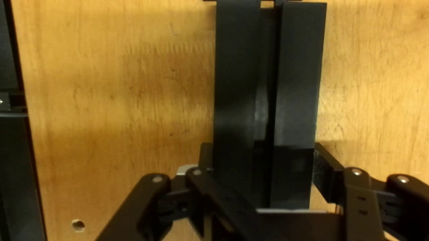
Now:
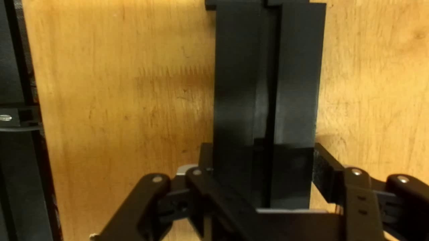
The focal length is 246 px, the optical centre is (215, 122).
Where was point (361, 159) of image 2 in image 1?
[360, 148]
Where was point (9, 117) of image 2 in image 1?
[0, 101]
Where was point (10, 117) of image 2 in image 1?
[1, 101]
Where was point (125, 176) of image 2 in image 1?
[110, 159]
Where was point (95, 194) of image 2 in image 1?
[78, 177]
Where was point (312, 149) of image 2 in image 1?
on the gripper
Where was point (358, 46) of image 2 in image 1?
[357, 26]
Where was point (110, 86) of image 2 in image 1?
[95, 64]
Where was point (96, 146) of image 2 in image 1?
[80, 127]
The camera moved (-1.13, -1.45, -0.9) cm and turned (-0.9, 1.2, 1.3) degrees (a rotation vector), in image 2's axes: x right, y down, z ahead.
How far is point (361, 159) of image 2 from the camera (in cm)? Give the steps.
Same point in image 1: (360, 148)
Lens distortion: small
With the camera's turn undone = (360, 148) rotated by (0.9, -1.2, -1.3) degrees = (353, 141)
Disparity in y = 141 - 159 = -18 px
Pixels from centre = 141 - 122 = 19 px
Depth = (focal length · move down - pixels from centre · move ahead) / disparity = (246 · (-1.45) - 19 · (-0.9)) / (-18) = (-356.7 - (-17.1)) / (-18) = -339.6 / (-18) = 18.9 cm
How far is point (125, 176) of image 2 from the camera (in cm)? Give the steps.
Same point in image 1: (110, 159)
Lens distortion: small
With the camera's turn undone = (110, 159) rotated by (0.9, -1.2, -1.3) degrees = (105, 158)
Disparity in x = 105 - 125 = -20 px
Pixels from centre = 105 - 215 = -110 px
Depth = (focal length · move right - pixels from centre · move ahead) / disparity = (246 · (-1.13) - (-110) · (-0.9)) / (-20) = (-277.98 - 99) / (-20) = -376.98 / (-20) = 18.8 cm
